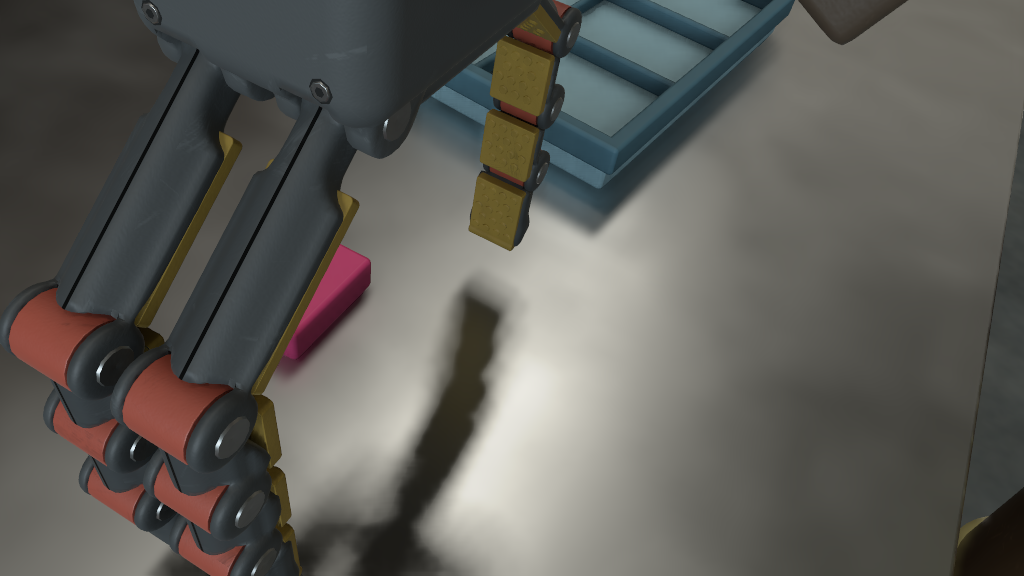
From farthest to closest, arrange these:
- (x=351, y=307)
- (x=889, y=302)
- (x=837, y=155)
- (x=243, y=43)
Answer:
(x=837, y=155) → (x=889, y=302) → (x=351, y=307) → (x=243, y=43)

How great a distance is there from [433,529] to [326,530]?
3.1 cm

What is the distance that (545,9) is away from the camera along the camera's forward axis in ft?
0.706

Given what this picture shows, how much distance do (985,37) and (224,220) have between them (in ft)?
1.563

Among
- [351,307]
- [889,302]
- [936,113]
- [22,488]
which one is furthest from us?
[936,113]

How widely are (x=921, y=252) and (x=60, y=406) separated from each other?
33.6 centimetres

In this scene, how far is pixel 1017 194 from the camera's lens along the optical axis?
7.747ft

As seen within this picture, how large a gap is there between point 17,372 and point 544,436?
0.546ft

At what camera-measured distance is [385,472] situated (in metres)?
0.247

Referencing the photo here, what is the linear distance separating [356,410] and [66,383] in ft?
0.418

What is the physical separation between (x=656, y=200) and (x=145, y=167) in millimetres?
251

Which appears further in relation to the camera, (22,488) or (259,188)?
(22,488)

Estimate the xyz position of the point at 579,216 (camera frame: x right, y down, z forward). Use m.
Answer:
(0.028, -0.030, 0.340)

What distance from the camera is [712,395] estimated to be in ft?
0.935

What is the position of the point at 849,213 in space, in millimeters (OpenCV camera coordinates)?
(153, -34, 368)

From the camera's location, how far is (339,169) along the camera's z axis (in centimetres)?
13.9

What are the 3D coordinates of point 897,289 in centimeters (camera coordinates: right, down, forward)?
(16.0, 0.1, 33.7)

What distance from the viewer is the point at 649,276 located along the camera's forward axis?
0.321 m

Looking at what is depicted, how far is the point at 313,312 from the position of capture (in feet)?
0.877

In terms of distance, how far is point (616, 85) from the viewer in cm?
39.1

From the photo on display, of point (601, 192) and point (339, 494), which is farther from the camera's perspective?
point (601, 192)

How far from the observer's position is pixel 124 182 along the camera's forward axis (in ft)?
0.457

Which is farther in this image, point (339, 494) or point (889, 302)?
point (889, 302)
